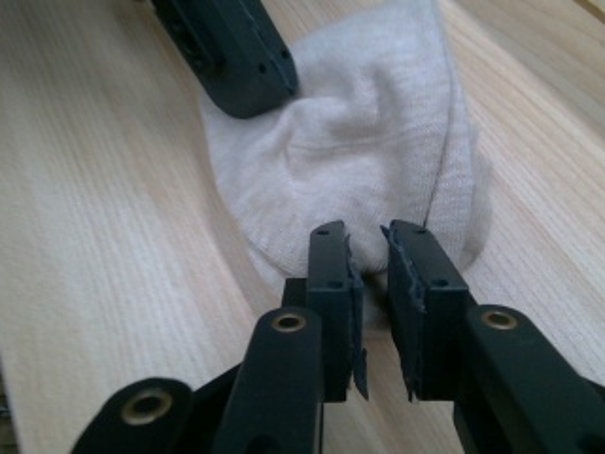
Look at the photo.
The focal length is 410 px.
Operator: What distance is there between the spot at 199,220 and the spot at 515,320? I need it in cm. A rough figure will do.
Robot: Close to 10 cm.
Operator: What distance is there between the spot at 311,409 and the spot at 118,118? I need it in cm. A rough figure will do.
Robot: Close to 14 cm.
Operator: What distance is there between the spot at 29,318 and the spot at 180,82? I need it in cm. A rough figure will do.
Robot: Close to 10 cm.
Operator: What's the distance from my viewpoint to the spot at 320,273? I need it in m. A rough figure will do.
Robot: The depth is 0.08 m.
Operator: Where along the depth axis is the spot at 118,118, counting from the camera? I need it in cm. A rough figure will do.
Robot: Looks like 16 cm.
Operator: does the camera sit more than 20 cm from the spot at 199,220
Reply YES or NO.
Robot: NO
